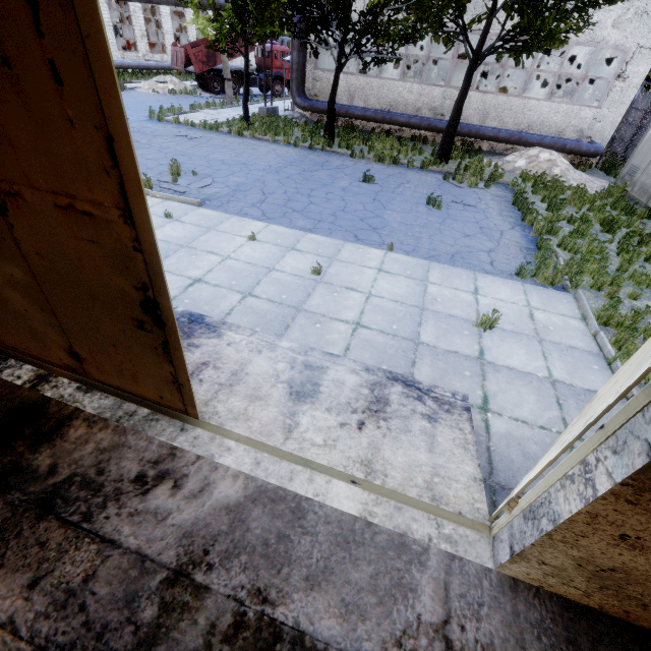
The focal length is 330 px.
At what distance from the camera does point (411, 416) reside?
385cm

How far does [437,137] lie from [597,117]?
807 cm

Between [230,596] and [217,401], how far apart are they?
1751mm

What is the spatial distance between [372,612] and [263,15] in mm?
18506

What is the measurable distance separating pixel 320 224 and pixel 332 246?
4.17ft

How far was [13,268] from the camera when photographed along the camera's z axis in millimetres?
2699

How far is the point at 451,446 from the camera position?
3.53m

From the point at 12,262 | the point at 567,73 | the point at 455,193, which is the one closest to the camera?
the point at 12,262

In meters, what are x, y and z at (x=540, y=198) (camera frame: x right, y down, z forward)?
(8.25, -4.86, 12.48)

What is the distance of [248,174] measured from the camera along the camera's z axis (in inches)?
440

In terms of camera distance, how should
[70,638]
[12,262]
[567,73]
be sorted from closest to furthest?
1. [70,638]
2. [12,262]
3. [567,73]

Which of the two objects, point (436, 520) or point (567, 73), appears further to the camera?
point (567, 73)

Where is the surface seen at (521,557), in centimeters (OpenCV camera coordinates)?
(139, 165, 231)

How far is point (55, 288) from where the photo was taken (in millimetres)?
2684

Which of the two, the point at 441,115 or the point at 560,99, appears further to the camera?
the point at 560,99

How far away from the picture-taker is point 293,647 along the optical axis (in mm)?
2090

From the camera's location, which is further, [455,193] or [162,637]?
[455,193]

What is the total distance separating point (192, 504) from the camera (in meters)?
2.68

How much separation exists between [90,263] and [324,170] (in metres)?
11.7

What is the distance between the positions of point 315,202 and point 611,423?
9.12 m

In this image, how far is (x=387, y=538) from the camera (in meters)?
2.62

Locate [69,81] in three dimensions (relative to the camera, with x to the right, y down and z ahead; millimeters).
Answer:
(-1261, -1201, 1604)

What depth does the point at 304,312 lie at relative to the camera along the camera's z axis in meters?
5.48
